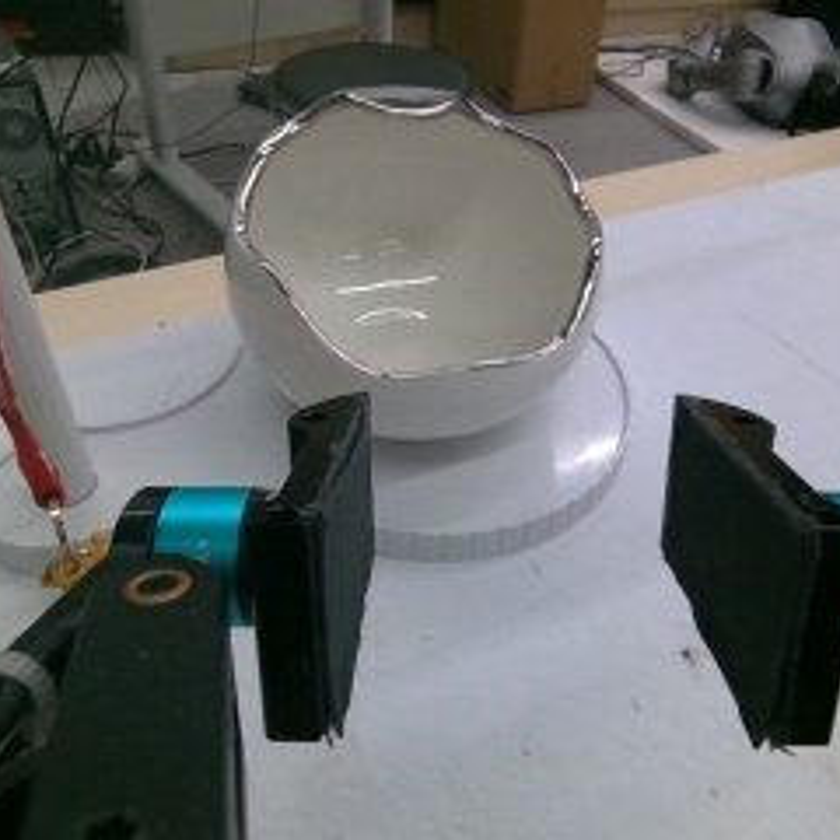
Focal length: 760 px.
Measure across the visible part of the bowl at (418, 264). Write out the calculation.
Physical size ≈ 12.5 cm
Edges: (413, 89), (413, 439)
Size in pixels = 439 − 89 = 350 px
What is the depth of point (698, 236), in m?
0.45
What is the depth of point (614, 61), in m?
2.59
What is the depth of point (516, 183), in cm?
30.0
